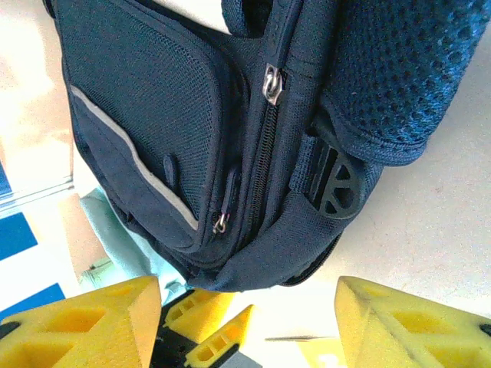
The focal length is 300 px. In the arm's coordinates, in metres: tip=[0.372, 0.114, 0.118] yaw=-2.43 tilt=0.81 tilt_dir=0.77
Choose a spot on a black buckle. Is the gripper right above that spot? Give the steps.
Black buckle: pixel (335, 185)
Spot straight below the gripper: (342, 219)
Gap right in the picture ≈ -0.003 m
Gap up in the picture ≈ 0.017 m
Picture right, in the arm's axes = (cos(yaw), sin(yaw)) = (cos(-2.43), sin(-2.43)) = (-0.757, -0.653)
Picture up, in the arm's axes = (-sin(yaw), cos(yaw)) = (0.653, -0.757)
Move = gap right × picture right + gap up × picture up = -0.003 × (-0.757, -0.653) + 0.017 × (0.653, -0.757) = (0.013, -0.011) m
Goal = tip + move = (0.372, 0.114) + (0.013, -0.011) = (0.385, 0.103) m
Length of the move = √(0.013² + (-0.011)²) = 0.017 m
Lined up (within 0.02 m)? 0.017 < 0.02, so yes
